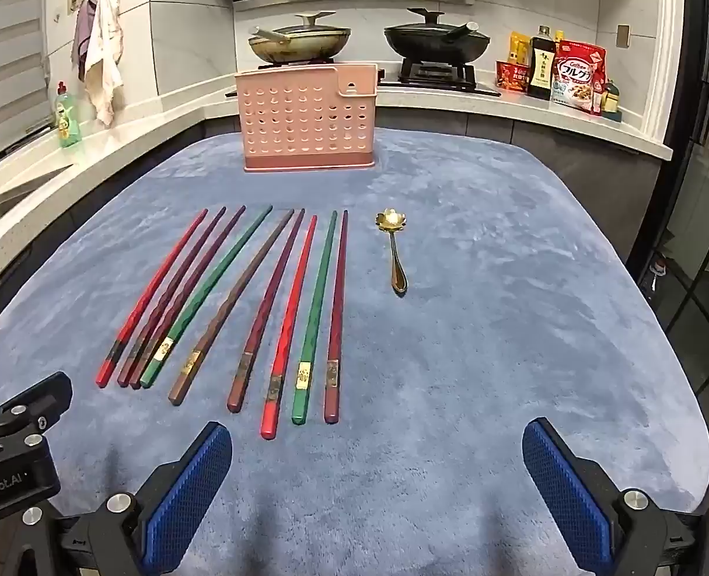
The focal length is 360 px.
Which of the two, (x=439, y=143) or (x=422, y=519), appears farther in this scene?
(x=439, y=143)

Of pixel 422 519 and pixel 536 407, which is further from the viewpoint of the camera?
pixel 536 407

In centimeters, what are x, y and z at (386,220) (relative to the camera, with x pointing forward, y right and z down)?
(33.9, 3.0, -6.4)

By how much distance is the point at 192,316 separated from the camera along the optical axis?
25.0cm

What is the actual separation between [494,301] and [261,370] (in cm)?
17.4

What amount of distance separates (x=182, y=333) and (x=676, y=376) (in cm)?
37.8

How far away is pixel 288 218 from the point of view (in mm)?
358

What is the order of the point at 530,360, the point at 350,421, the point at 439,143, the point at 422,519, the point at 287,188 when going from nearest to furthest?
the point at 422,519
the point at 350,421
the point at 530,360
the point at 287,188
the point at 439,143

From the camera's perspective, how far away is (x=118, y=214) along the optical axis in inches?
16.32

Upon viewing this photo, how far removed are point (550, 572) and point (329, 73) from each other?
0.508 meters

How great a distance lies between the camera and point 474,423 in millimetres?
180

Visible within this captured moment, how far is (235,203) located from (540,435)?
38.8 cm

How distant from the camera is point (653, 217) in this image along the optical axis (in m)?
0.851

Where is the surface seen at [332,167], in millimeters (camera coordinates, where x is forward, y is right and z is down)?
(479, -31, -166)

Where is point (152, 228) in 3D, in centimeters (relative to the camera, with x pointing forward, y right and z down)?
(36.6, -23.2, -7.3)

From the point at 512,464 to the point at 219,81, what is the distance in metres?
1.396

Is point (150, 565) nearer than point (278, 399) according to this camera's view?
Yes

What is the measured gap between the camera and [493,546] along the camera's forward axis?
0.411ft

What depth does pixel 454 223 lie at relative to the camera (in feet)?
1.152

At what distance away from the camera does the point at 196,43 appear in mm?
909

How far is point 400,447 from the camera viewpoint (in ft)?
0.562

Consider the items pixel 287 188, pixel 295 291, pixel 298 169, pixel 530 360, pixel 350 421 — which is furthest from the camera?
pixel 298 169

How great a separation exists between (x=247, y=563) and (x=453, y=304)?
0.212m
